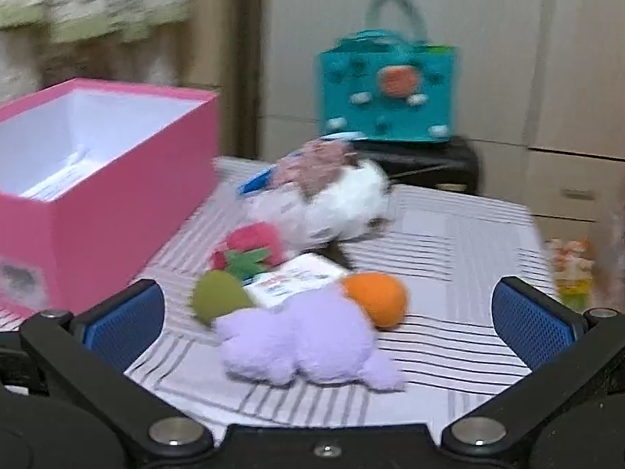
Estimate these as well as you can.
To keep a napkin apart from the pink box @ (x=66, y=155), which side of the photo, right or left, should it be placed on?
right
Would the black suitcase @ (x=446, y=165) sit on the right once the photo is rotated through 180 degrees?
no
